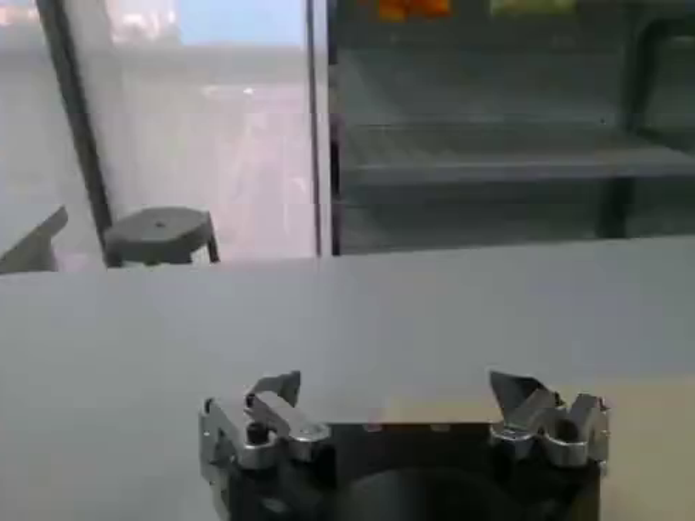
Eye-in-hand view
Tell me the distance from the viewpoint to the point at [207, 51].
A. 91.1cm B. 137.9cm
B.
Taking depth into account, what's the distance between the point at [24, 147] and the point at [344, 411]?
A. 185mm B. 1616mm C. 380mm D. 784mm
B.
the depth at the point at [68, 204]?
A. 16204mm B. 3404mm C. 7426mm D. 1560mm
D.
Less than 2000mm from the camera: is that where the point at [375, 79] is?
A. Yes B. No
A.
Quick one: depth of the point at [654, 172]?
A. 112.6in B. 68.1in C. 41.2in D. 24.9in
C.
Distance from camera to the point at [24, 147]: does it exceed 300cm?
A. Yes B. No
B.
